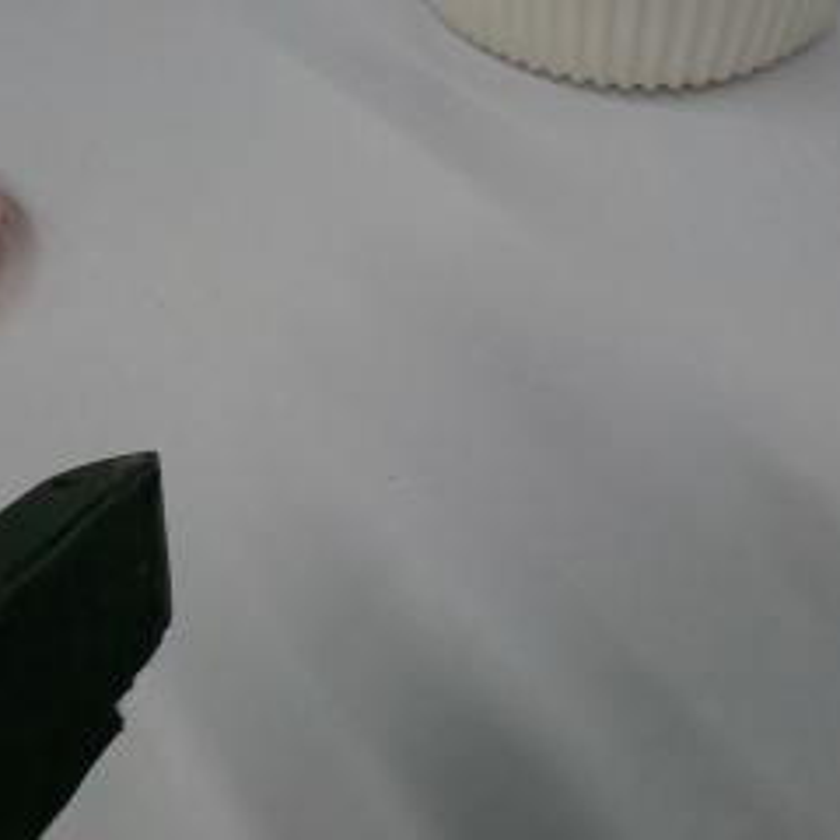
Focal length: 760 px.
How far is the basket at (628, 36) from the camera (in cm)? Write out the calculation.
True size ≈ 9.9 cm
Opposite edges: (474, 45), (806, 45)
Apparent size = 806 − 474 = 332 px
Depth = focal length × true size ÷ apparent size = 760 × 9.9 ÷ 332 = 22.7 cm
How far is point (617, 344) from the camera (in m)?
0.175
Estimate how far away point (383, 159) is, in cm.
21.7
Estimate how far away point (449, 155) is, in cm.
21.6
